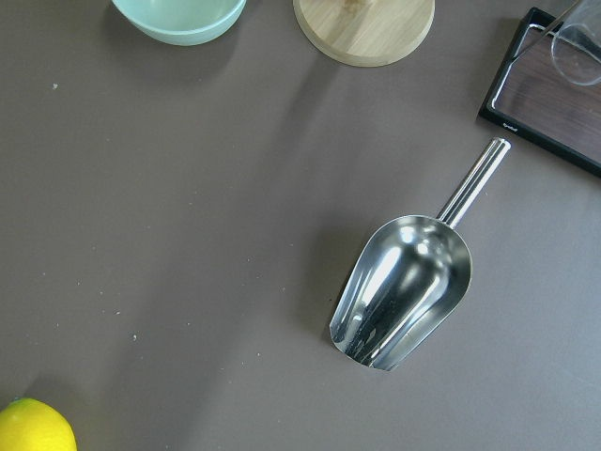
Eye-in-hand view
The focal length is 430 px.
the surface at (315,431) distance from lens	0.394 metres
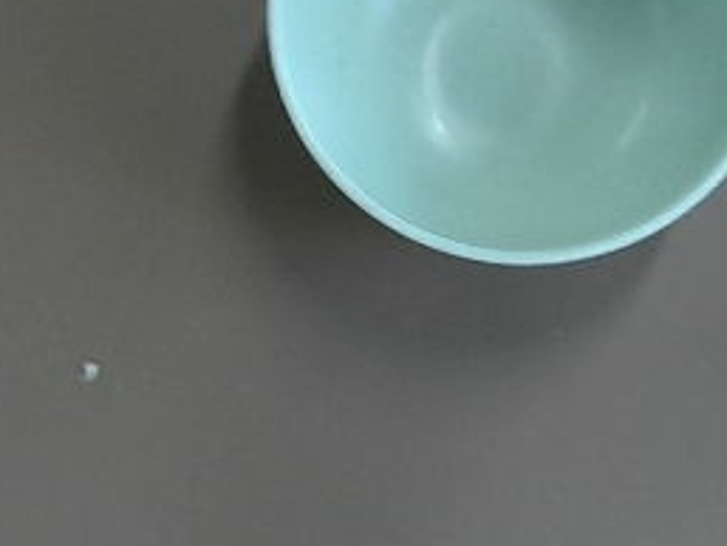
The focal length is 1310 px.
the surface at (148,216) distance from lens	0.400 metres
